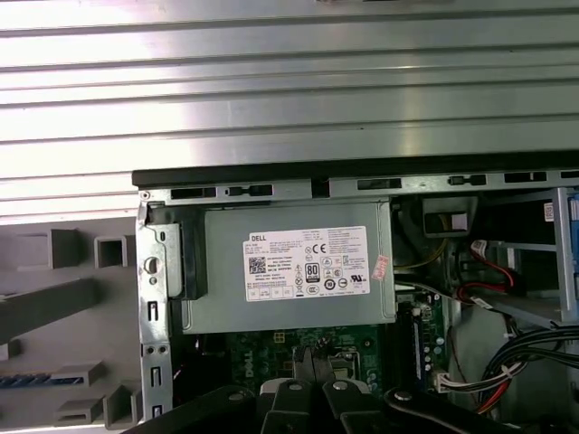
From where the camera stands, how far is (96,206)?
379 mm

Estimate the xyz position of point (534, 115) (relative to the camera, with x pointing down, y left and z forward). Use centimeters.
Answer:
(-11.7, -27.0, 38.9)

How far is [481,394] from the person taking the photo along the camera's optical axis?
0.323 m

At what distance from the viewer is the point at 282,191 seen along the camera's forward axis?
0.215 m

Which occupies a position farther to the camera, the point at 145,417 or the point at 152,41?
the point at 152,41

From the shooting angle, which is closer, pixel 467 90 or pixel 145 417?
pixel 145 417

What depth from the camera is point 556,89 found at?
390 millimetres

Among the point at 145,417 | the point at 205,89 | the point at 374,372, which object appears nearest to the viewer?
the point at 145,417

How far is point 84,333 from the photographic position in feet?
1.208

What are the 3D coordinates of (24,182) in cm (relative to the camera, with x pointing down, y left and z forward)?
(-4.3, 28.1, 37.9)

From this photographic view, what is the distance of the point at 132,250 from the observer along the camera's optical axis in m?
0.347

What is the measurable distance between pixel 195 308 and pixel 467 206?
18.3cm

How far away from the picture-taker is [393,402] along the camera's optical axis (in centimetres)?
10.0

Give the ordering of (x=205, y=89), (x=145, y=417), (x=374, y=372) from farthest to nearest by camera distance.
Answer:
(x=205, y=89) → (x=374, y=372) → (x=145, y=417)

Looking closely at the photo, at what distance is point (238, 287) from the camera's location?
22.2cm

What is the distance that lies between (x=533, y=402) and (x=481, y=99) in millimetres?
334

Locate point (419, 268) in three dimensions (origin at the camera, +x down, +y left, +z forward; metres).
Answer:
(0.049, -0.137, 0.373)

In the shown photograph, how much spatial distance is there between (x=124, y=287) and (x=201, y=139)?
6.90 inches

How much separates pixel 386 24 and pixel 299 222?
0.957 ft

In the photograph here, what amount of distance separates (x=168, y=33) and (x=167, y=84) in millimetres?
56

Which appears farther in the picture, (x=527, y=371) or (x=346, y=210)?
(x=527, y=371)

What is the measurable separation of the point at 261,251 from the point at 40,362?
30.6cm

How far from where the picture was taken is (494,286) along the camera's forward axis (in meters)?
0.308
